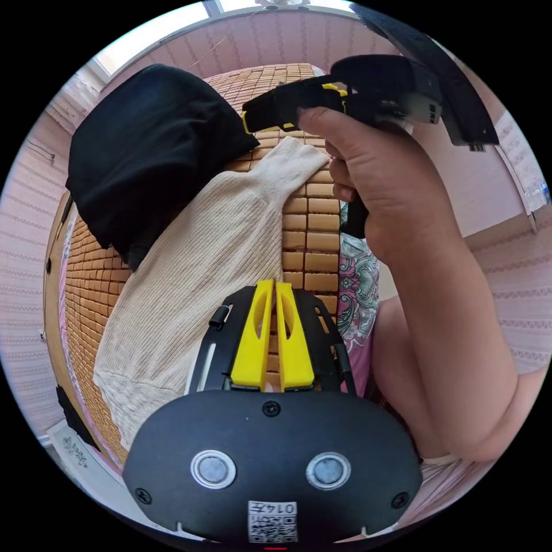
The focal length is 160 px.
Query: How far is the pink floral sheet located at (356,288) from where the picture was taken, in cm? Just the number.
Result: 22.8
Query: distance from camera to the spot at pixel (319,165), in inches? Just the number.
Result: 8.8
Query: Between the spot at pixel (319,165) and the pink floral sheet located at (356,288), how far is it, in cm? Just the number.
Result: 20.7
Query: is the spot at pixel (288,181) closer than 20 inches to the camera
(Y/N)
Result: Y
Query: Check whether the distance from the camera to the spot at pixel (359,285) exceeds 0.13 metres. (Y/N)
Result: Y
